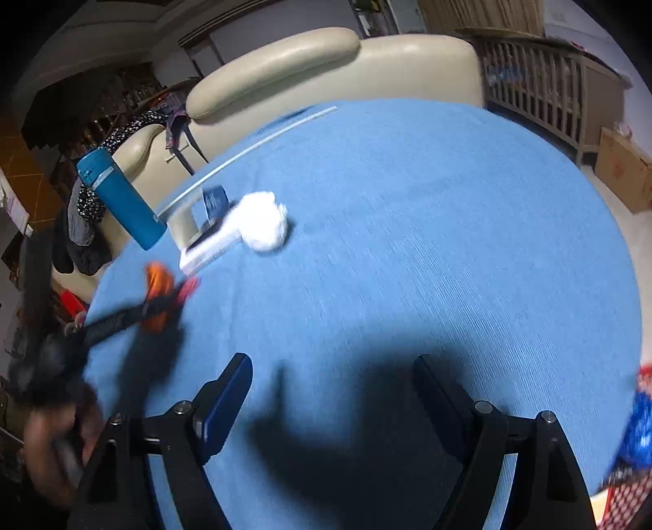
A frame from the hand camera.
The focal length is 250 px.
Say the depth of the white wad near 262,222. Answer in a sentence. Relative to the camera, the white wad near 262,222 sits at a depth of 0.204 m.
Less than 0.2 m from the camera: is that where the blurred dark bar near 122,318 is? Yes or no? yes
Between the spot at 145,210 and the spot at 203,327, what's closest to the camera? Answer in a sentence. Between the spot at 145,210 and the spot at 203,327, the one more in the foreground is the spot at 203,327.
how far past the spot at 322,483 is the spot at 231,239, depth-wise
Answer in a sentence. From the viewpoint, the spot at 231,239 is farther than the spot at 322,483 by approximately 0.152 m.
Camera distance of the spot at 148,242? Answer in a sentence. The distance between the lens and the spot at 148,242 is 0.367 m.
